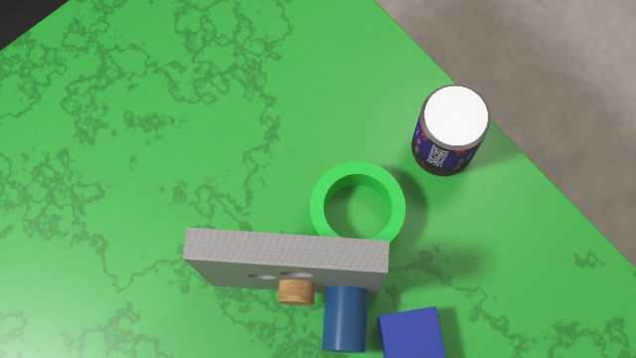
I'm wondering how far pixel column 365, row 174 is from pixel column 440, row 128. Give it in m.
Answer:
0.104
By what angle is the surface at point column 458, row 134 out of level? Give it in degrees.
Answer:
0
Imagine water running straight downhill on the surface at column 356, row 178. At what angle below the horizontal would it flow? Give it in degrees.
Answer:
89
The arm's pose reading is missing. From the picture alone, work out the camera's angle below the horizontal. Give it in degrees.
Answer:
75
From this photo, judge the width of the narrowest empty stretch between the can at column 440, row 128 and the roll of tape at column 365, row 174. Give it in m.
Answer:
0.043
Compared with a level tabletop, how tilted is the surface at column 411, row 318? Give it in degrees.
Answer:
0
